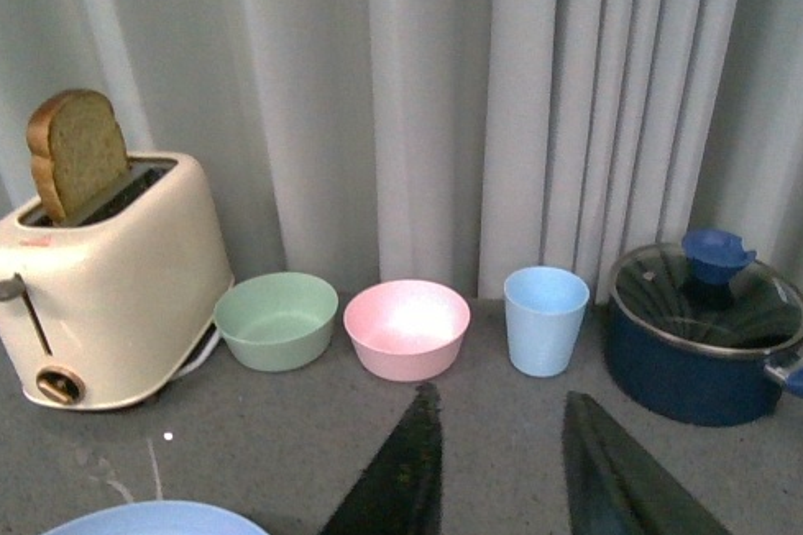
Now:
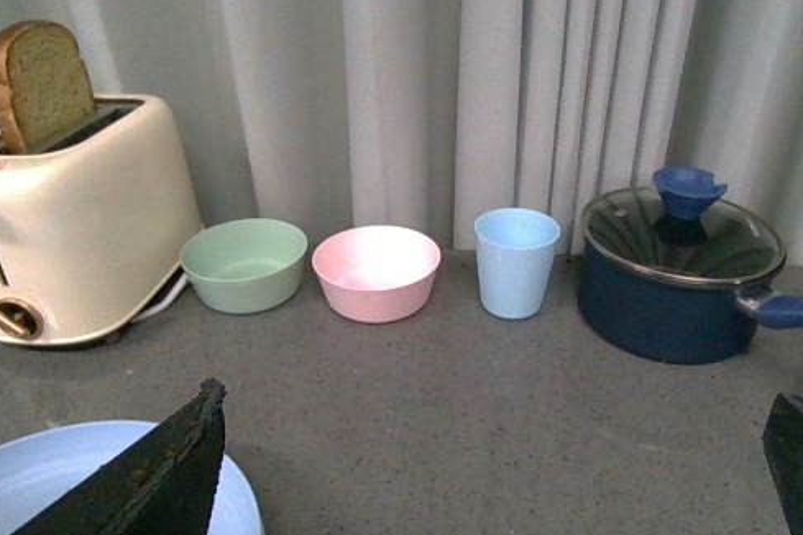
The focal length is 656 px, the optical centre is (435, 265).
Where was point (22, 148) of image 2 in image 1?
[62, 217]
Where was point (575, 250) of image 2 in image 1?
[600, 299]
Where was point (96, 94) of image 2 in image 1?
[129, 152]
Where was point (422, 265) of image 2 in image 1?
[452, 325]
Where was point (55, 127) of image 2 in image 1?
[92, 191]
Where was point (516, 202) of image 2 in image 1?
[542, 253]
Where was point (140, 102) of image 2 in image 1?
[173, 162]
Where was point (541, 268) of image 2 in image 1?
[569, 329]
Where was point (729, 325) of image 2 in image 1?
[757, 389]
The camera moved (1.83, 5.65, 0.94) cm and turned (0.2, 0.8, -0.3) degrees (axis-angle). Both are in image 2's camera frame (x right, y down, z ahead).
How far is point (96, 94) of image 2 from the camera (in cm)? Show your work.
Same point in image 1: (129, 152)
Lens distortion: small
Without the rotation = (129, 152) rotated by (-0.2, -0.8, 0.3) degrees = (119, 152)
Disparity in y = 152 - 94 = 58 px
Pixels from centre = 152 - 265 = -113 px
Depth = (focal length * move down - pixels from centre * move ahead) / disparity = (656 * 5.65 - (-113) * 0.94) / 58 = (3706.4 - (-106.22)) / 58 = 3812.62 / 58 = 65.7 cm
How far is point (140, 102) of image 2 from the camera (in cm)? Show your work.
Same point in image 1: (173, 162)
Lens distortion: small
Without the rotation = (173, 162) rotated by (-0.2, -0.8, 0.3) degrees = (163, 162)
Disparity in y = 162 - 102 = 60 px
Pixels from centre = 162 - 265 = -103 px
Depth = (focal length * move down - pixels from centre * move ahead) / disparity = (656 * 5.65 - (-103) * 0.94) / 60 = (3706.4 - (-96.82)) / 60 = 3803.22 / 60 = 63.4 cm
